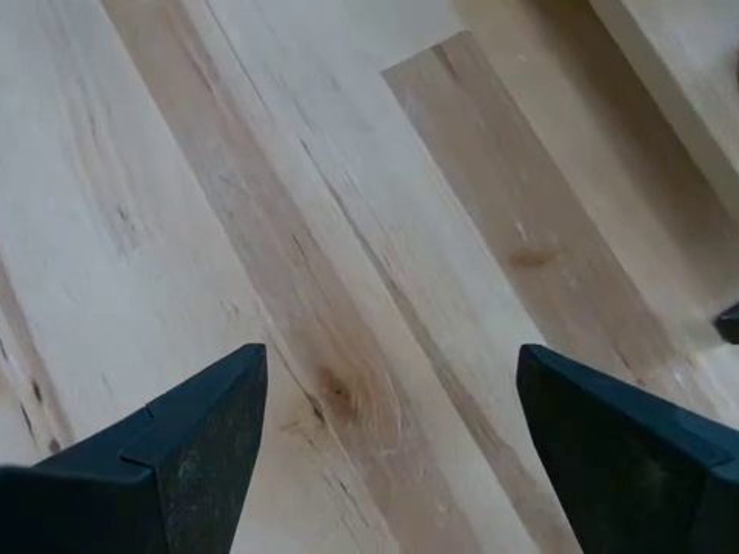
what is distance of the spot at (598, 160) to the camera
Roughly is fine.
roughly 0.21 meters
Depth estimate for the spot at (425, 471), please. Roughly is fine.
roughly 0.18 meters
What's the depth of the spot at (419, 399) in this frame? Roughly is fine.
roughly 0.19 meters
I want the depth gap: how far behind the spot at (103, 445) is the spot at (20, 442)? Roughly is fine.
roughly 0.11 meters
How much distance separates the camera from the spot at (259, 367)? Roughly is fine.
roughly 0.10 meters
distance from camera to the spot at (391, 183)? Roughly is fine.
roughly 0.20 meters
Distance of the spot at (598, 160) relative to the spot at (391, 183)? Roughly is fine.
roughly 0.09 meters
